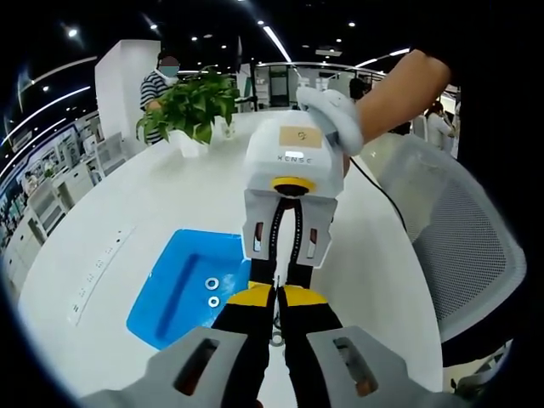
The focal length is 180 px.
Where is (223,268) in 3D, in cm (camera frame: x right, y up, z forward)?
(-7.5, -9.2, 24.1)

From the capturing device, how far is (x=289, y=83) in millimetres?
4924

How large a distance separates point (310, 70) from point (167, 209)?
20.171ft

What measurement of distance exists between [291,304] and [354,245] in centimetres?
22.2

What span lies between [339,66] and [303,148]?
6294mm

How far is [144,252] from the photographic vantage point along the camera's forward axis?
0.26 metres

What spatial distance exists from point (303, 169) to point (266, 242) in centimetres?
8.5

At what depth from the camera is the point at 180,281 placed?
0.22 metres

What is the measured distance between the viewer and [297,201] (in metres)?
0.16

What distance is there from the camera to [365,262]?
0.24 m

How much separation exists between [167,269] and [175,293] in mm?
38

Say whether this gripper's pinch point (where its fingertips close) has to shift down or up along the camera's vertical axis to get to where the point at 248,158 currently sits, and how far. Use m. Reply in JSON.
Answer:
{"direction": "up", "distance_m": 0.086}

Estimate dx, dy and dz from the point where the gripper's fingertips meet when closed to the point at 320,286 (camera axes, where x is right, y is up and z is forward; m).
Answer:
(0.056, -0.050, 0.098)

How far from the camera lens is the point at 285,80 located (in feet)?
15.95

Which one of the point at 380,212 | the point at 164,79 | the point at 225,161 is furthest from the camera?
the point at 164,79

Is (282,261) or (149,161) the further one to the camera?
(149,161)

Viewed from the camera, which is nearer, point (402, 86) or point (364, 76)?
point (402, 86)

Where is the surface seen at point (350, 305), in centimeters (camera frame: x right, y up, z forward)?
(9.5, -12.7, 18.6)

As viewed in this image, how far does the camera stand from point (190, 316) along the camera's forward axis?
176 mm

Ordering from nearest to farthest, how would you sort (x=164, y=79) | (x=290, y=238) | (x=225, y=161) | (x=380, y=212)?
(x=290, y=238), (x=380, y=212), (x=225, y=161), (x=164, y=79)

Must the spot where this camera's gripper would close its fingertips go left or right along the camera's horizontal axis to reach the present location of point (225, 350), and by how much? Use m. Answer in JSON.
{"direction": "left", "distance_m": 0.020}

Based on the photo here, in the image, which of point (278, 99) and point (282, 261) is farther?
point (278, 99)

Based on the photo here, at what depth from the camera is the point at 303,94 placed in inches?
4.17

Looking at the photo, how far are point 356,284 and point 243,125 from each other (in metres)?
1.10

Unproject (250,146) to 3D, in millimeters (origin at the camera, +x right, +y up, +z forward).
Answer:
(-16, 37, 108)

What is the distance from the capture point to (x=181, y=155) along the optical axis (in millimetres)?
668

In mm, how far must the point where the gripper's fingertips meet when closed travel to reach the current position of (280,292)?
13
